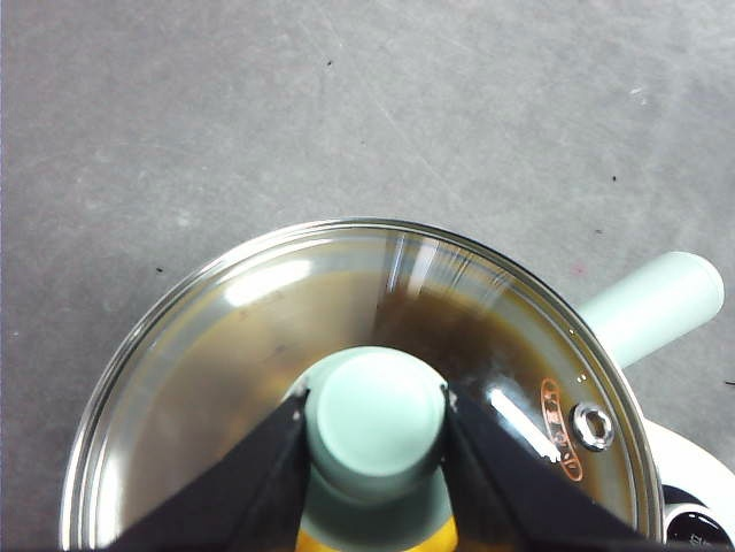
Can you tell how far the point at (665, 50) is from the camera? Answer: 0.462m
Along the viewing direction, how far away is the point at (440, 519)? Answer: 0.114m
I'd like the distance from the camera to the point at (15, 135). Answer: 0.379m
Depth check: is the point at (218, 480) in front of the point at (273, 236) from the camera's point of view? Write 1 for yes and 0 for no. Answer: 1
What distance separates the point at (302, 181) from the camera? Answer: 0.372m
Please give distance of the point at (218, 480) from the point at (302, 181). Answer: 0.308m
